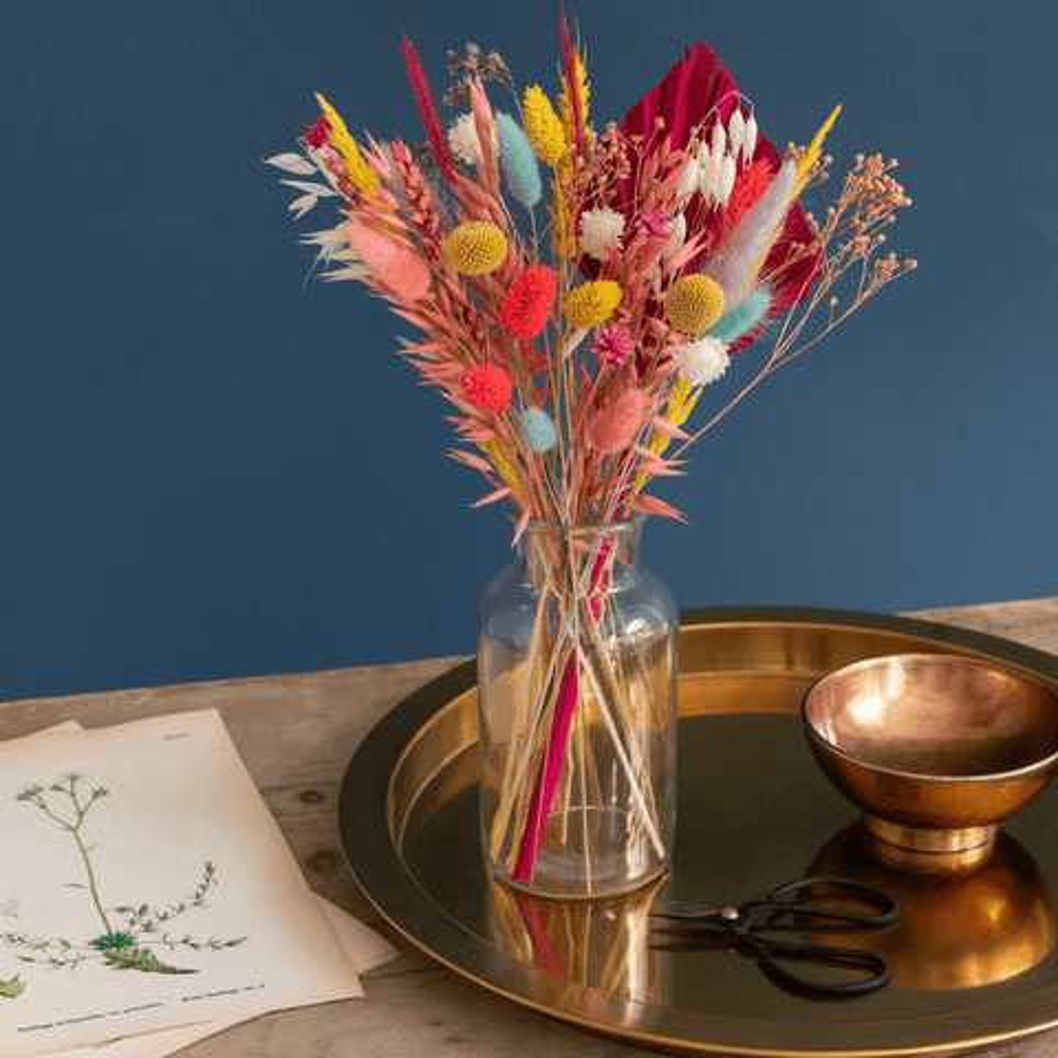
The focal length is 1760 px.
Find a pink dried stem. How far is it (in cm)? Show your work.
Position in the image: (428, 111)
Opposite edges: (404, 38), (452, 186)
Size in the image = sqrt((452 - 404)^2 + (186 - 38)^2) = 156 px
Physical size: about 7.0 cm
Depth = focal length * physical size / size in the image = 1760 * 7.0 / 156 = 79.0 cm
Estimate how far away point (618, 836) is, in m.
0.913
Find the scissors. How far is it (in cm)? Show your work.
Position in the image: (790, 951)
Opposite edges: (651, 915), (891, 924)
Size in the image = sqrt((891 - 651)^2 + (924 - 915)^2) = 240 px
Physical size: about 12.0 cm
Depth = focal length * physical size / size in the image = 1760 * 12.0 / 240 = 88.0 cm
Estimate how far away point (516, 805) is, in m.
0.909
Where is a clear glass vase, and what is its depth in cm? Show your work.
Position in the image: (576, 715)
Opposite edges: (576, 895), (580, 530)
Size in the image = sqrt((580 - 576)^2 + (895 - 530)^2) = 365 px
Physical size: about 18.8 cm
Depth = focal length * physical size / size in the image = 1760 * 18.8 / 365 = 90.7 cm
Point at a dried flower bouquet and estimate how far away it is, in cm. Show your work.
Position in the image: (587, 316)
Opposite edges: (527, 878), (567, 31)
Size in the image = sqrt((567 - 527)^2 + (878 - 31)^2) = 848 px
Physical size: about 39.4 cm
Depth = focal length * physical size / size in the image = 1760 * 39.4 / 848 = 81.8 cm
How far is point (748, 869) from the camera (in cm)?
93.1
